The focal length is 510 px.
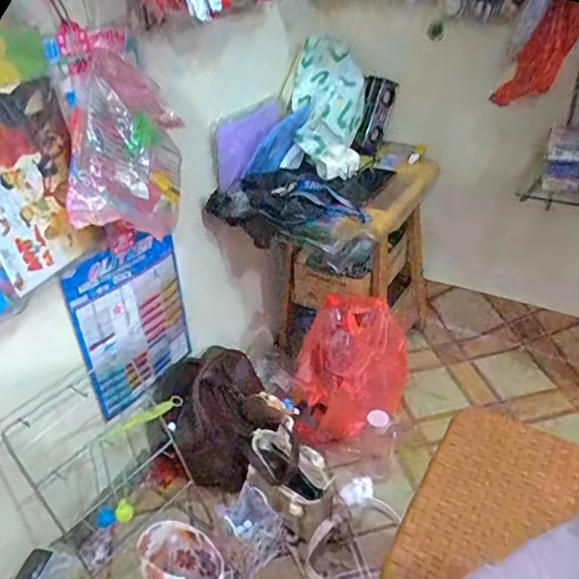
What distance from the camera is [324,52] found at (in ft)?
3.634

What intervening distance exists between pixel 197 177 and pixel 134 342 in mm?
358

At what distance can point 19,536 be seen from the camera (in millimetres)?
983

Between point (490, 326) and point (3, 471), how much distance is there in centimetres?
124.6

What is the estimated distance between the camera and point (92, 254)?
83.8 cm

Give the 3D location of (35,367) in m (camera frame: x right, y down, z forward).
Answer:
(-0.430, 0.132, 0.872)

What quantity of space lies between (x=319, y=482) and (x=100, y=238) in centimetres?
60.9

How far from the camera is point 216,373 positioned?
1097 millimetres

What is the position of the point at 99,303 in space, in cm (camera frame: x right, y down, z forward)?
(-33.3, 2.5, 90.0)

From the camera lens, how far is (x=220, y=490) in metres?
1.119

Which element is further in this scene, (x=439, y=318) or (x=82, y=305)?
(x=439, y=318)

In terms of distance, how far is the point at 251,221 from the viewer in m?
1.078

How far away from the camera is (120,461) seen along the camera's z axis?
1122 millimetres

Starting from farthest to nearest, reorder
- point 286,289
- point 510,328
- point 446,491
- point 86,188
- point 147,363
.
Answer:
point 510,328 → point 286,289 → point 147,363 → point 86,188 → point 446,491

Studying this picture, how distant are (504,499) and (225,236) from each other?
78.4 centimetres

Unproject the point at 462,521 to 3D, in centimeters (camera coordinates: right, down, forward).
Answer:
(18.6, 24.9, 55.3)

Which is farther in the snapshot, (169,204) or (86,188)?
(169,204)

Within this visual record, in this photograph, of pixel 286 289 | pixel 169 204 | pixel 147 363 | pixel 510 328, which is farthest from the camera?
pixel 510 328

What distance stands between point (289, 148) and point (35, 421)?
744mm

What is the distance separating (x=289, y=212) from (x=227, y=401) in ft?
1.400

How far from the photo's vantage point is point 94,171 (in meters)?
0.725

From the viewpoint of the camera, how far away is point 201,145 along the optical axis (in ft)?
3.347

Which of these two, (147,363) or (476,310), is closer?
(147,363)
